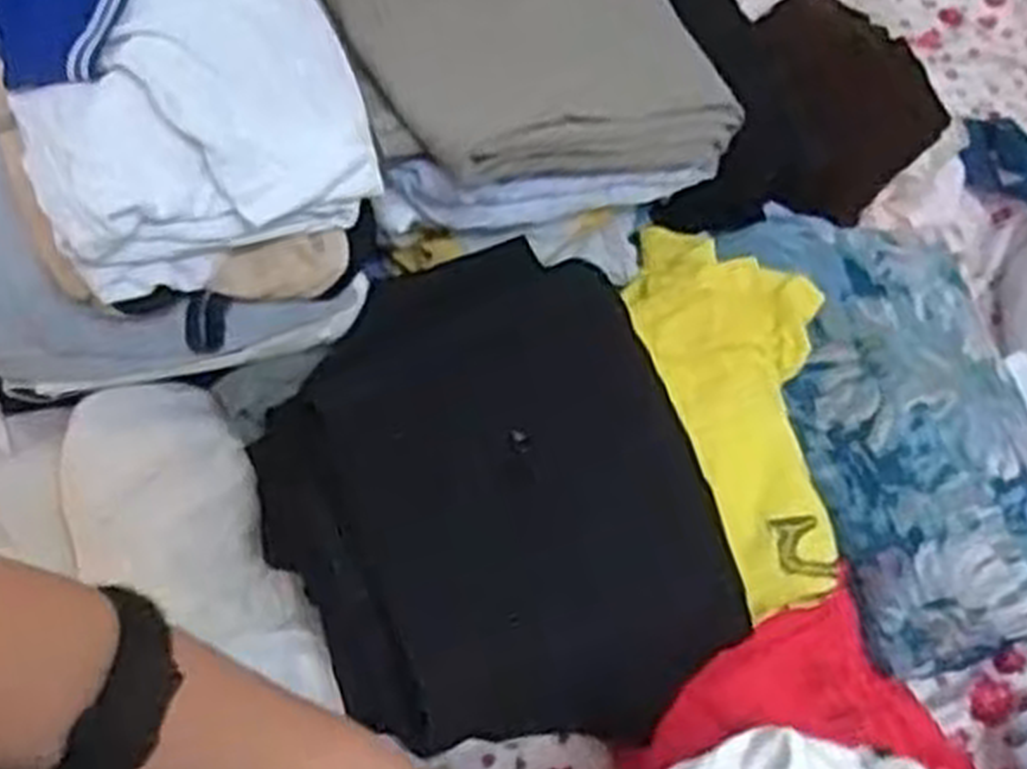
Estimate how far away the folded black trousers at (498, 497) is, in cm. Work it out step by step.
Opposite edges: (398, 276), (616, 743)
Physical span ≈ 29.7 cm
Apparent span = √((616 − 398)² + (743 − 276)²) = 515 px
Focal length ≈ 1200 px
Distance = focal length × physical span / apparent span = 1200 × 29.7 / 515 = 69.2 cm
